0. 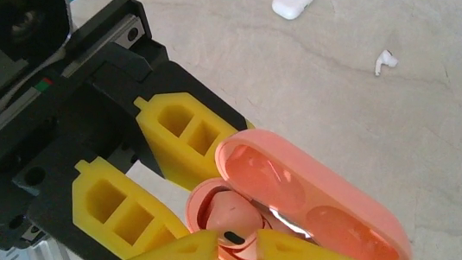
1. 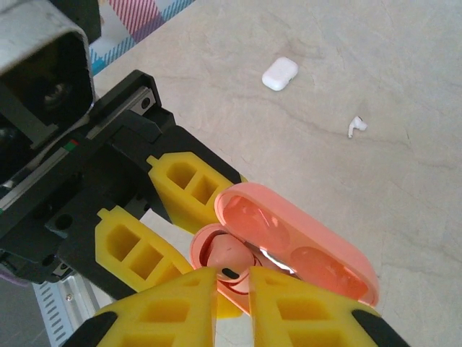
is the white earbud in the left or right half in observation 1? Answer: Right
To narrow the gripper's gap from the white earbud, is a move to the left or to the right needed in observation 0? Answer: Right
